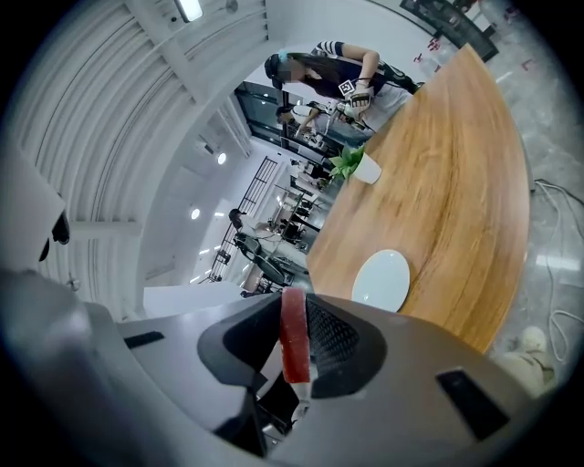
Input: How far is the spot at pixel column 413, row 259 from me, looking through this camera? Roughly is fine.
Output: About 8 inches.
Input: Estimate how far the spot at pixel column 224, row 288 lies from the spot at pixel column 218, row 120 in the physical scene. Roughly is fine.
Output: About 245 inches.
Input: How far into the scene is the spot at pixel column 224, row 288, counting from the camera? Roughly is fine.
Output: About 166 inches.
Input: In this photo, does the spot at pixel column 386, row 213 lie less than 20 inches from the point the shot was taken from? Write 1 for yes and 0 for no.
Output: 1
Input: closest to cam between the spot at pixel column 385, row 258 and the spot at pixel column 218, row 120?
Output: The spot at pixel column 385, row 258.
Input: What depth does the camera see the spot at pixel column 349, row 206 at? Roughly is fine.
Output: About 27 inches.
